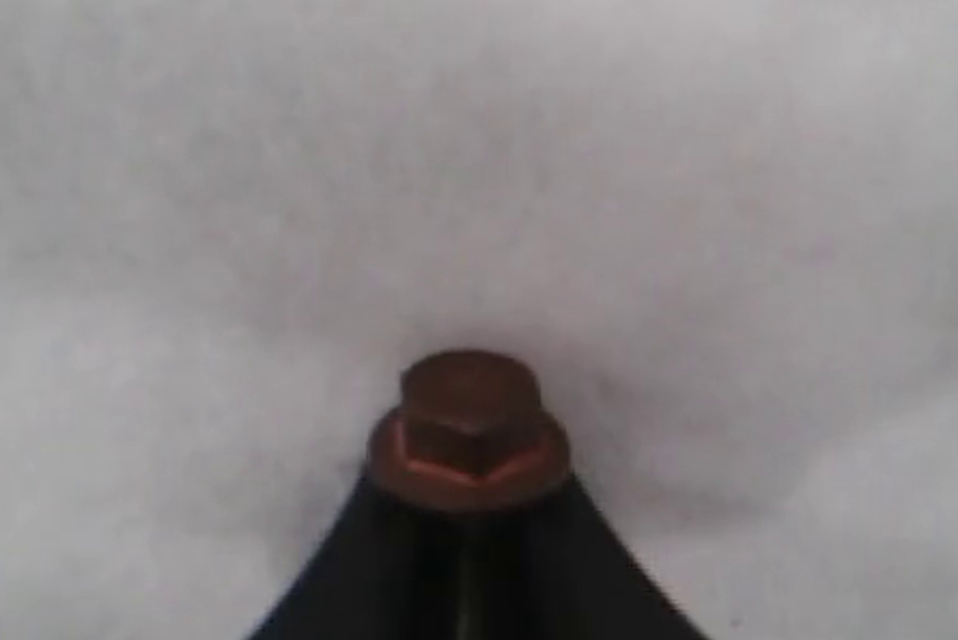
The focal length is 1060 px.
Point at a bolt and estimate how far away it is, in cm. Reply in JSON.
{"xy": [470, 442], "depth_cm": 10.0}
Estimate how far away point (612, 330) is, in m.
0.118
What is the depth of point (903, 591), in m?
0.139
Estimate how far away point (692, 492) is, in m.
0.127
